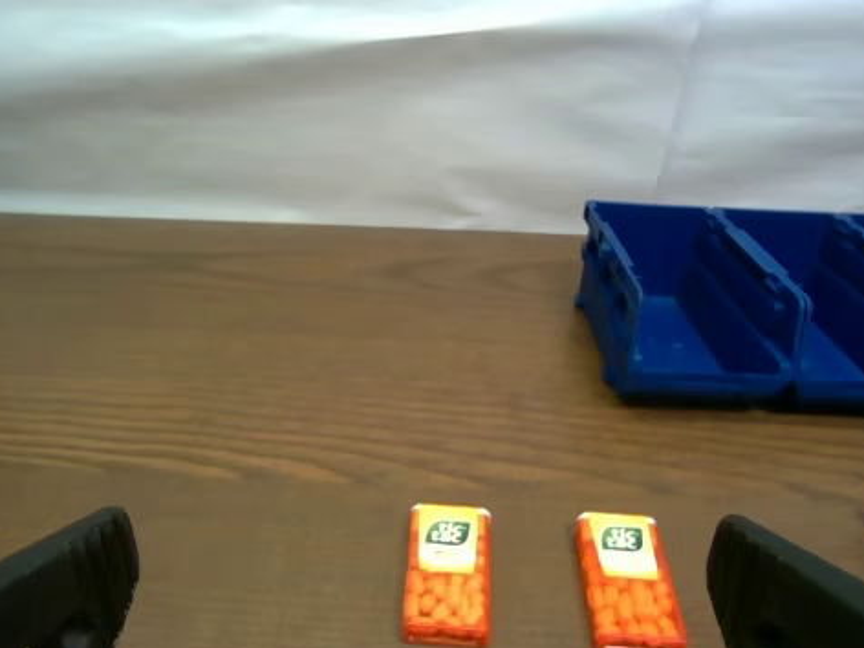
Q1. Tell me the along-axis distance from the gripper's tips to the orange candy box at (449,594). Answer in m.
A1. Roughly 0.107 m.

